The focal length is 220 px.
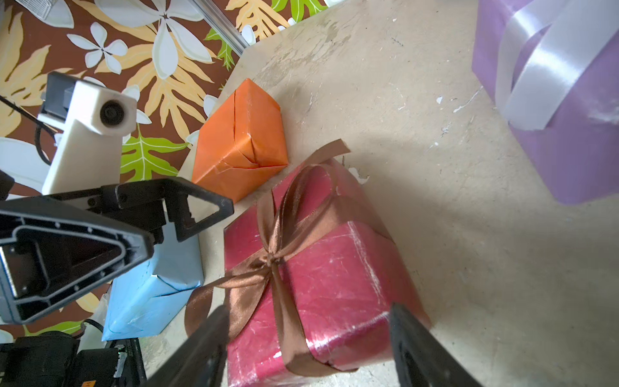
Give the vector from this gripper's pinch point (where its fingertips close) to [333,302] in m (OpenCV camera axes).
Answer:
(0.014, 0.008, 0.031)

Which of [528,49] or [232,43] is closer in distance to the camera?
[528,49]

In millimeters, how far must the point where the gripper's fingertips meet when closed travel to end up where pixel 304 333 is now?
43

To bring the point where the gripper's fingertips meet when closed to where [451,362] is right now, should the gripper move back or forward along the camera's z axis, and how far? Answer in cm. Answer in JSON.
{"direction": "back", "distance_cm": 3.2}

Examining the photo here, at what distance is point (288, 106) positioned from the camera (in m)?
0.391

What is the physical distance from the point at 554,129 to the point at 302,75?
0.365 m

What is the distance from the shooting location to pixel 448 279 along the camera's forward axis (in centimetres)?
16.0

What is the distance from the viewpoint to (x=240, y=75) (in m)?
0.612

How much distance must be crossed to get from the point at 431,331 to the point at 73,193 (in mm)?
281

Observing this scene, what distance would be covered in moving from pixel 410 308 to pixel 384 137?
169 millimetres

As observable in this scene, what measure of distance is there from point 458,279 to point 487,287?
1.7cm

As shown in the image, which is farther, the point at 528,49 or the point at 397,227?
the point at 397,227

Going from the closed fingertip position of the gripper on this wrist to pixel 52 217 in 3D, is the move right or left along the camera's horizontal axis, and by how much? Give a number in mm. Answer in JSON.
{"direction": "left", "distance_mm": 139}

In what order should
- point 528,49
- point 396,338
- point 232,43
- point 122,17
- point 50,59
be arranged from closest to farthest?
point 396,338 → point 528,49 → point 50,59 → point 122,17 → point 232,43

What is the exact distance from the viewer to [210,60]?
0.684 metres

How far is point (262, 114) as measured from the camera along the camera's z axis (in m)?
0.321

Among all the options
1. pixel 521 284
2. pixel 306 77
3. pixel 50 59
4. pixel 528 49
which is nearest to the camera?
pixel 528 49

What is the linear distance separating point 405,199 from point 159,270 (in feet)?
1.062

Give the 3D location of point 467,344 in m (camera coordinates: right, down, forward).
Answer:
(0.105, 0.092, 0.142)

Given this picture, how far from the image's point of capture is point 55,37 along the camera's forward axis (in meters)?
0.463

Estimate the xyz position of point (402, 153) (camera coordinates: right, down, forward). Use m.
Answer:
(0.096, -0.037, 0.220)

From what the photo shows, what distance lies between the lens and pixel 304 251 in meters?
0.150

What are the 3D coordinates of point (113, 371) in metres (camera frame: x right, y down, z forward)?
(-0.334, 0.285, 0.371)

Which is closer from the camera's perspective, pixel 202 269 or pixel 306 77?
pixel 202 269

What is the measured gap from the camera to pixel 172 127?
645 mm

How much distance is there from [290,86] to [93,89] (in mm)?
307

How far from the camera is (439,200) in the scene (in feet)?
0.603
